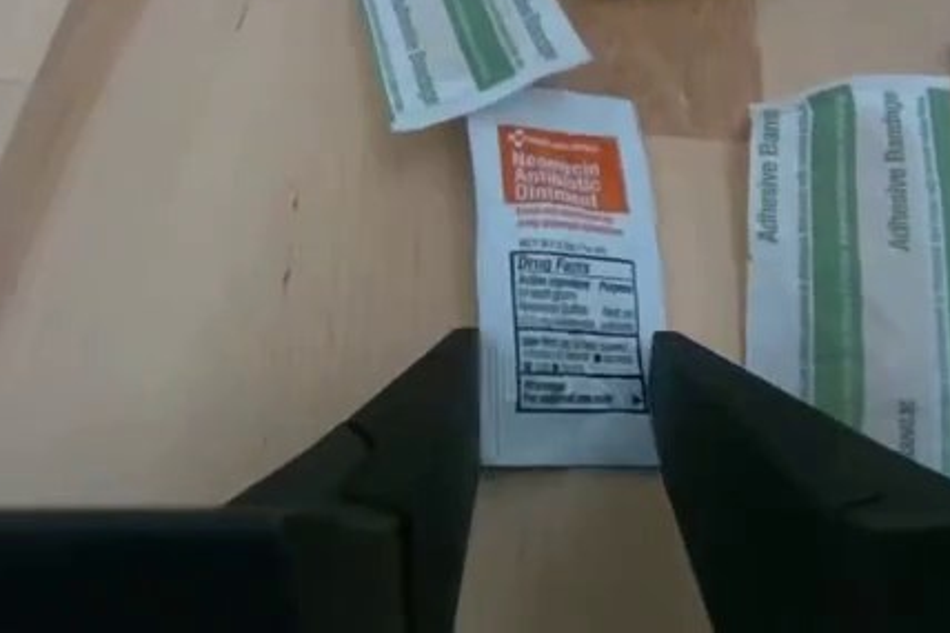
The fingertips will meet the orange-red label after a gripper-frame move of 0.1 centimetres to the left, 2.6 centimetres up and 1.3 centimetres forward.
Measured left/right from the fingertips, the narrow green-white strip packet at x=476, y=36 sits 1.4 centimetres to the left.
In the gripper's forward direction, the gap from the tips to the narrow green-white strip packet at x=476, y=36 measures 2.9 centimetres.
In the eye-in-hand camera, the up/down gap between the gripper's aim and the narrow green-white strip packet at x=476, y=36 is 4.4 centimetres up.
